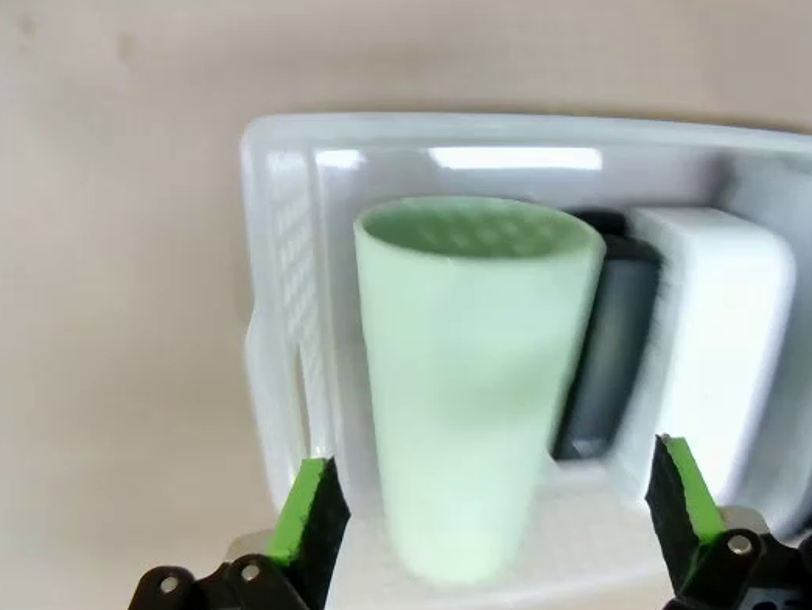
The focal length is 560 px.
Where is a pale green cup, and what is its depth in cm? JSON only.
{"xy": [475, 283], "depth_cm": 16.6}
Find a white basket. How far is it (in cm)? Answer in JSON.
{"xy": [316, 171], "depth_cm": 23.2}
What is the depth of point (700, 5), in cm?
22.9
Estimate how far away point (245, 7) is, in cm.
20.8
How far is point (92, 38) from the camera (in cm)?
20.0
